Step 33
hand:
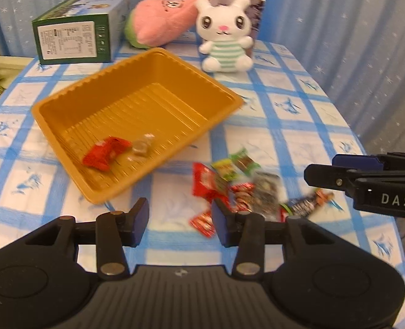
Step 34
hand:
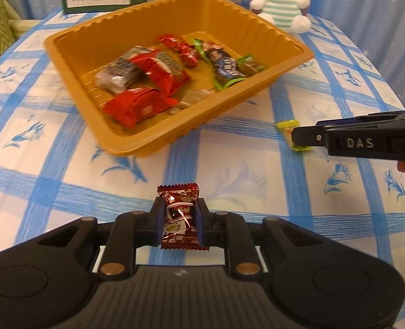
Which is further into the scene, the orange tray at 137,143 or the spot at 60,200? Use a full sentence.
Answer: Depth comparison of the orange tray at 137,143 and the spot at 60,200: the farther is the spot at 60,200.
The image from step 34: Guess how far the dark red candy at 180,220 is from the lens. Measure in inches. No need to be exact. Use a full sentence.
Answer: The picture puts the dark red candy at 180,220 at a depth of 6 inches.
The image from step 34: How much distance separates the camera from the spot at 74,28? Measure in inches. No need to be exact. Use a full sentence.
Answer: The spot at 74,28 sits 8 inches from the camera.
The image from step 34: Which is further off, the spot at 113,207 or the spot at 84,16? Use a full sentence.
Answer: Of the spot at 113,207 and the spot at 84,16, the more remote from the camera is the spot at 84,16.
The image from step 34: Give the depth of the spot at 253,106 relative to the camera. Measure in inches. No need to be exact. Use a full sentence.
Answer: From the lens, the spot at 253,106 is about 11 inches away.
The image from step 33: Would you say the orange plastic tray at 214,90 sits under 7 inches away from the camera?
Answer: no
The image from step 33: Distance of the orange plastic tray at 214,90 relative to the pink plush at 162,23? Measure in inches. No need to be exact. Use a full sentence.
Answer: The actual distance between the pink plush at 162,23 and the orange plastic tray at 214,90 is close to 10 inches.
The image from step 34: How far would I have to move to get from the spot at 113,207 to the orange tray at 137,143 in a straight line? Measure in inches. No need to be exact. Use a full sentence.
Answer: The distance of the spot at 113,207 from the orange tray at 137,143 is about 3 inches.
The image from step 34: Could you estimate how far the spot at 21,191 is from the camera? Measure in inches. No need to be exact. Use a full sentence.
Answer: In camera coordinates, the spot at 21,191 has a depth of 7 inches.
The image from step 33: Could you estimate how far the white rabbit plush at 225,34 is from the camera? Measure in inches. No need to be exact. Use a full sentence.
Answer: Looking through the camera, the white rabbit plush at 225,34 is about 17 inches away.
